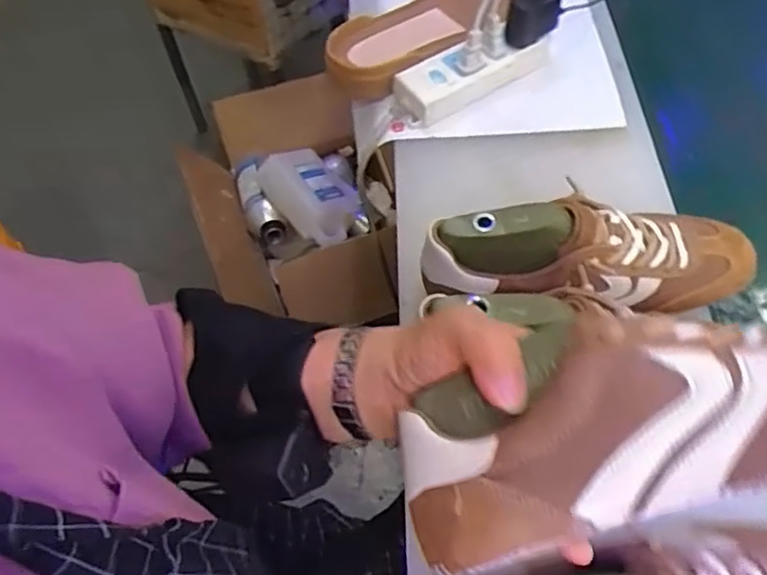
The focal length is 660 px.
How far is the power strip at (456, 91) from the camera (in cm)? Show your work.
Endpoints: (406, 110), (549, 37)
Actual size ~ 15.5 cm
Size in pixels = sqrt((549 - 406)**2 + (110 - 37)**2) = 161 px
Depth = focal length * actual size / size in pixels = 660 * 15.5 / 161 = 63.5 cm
